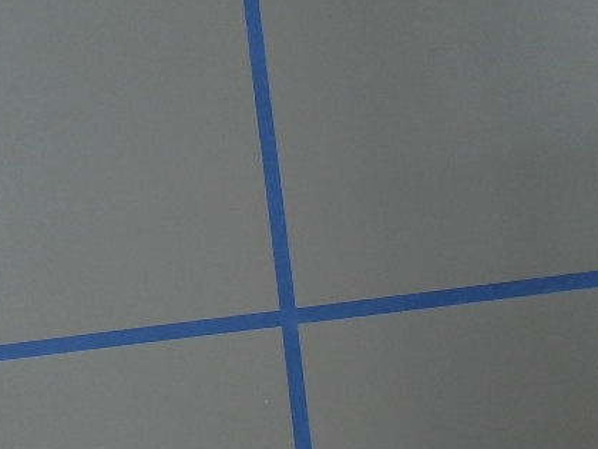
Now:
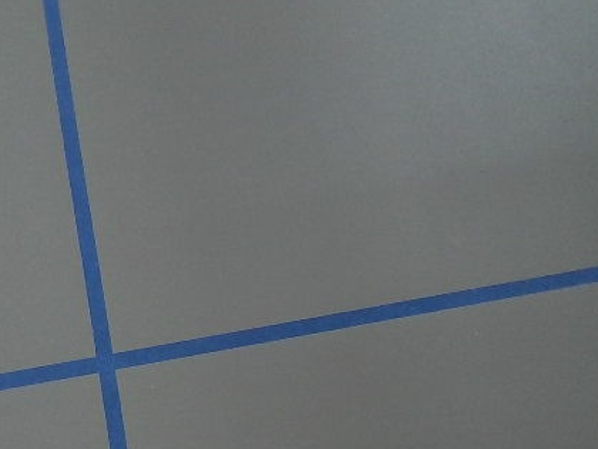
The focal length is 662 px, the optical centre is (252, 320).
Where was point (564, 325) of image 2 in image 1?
out of view
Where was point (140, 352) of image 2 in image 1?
[322, 308]
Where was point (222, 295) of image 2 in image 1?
[408, 255]
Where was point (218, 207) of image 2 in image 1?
[408, 164]
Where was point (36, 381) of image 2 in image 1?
[221, 330]
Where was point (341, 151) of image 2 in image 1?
[542, 108]
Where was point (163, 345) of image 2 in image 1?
[345, 302]
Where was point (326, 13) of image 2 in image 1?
out of view
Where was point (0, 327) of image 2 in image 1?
[189, 276]
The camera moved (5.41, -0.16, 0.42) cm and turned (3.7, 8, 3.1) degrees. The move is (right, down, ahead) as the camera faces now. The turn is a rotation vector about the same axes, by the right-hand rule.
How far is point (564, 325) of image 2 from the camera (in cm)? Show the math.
Match in image 1: out of view, so can't triangulate
Depth by eye ≈ 41.4 cm
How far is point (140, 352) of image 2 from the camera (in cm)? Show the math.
Match in image 1: (322, 308)
Lens distortion: small
Without the rotation = (322, 308) rotated by (-3.7, -8, -3.1) degrees = (230, 350)
Parallax in x = 230 − 140 = 90 px
Pixels from centre = 230 − 252 = -22 px
Depth = (focal length × move right − pixels from centre × move ahead) / parallax = (662 × 5.41 − (-22) × 0.42) / 90 = (3581.42 − (-9.24)) / 90 = 3590.66 / 90 = 39.9 cm
